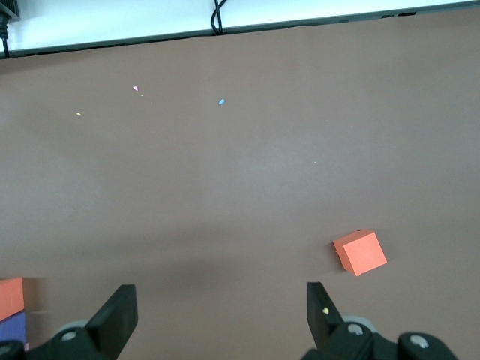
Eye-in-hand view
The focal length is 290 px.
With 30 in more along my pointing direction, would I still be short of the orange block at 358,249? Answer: no
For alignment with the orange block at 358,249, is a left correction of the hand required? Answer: no
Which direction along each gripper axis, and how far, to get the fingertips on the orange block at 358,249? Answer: right 8.7 in / down 3.9 in / forward 13.2 in
